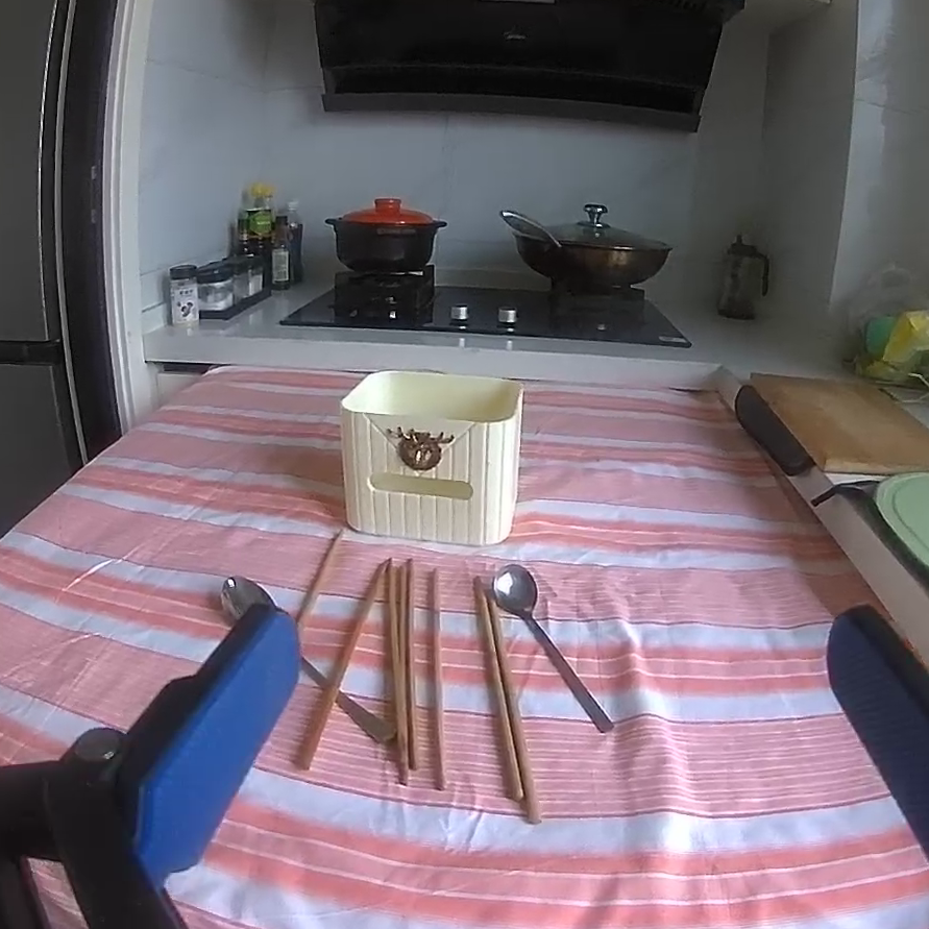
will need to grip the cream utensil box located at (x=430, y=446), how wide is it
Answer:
Approximately 0.159 metres.
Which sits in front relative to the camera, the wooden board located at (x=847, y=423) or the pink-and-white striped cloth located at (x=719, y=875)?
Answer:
The pink-and-white striped cloth.
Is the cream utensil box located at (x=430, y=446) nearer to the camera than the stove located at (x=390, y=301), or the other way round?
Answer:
The cream utensil box.
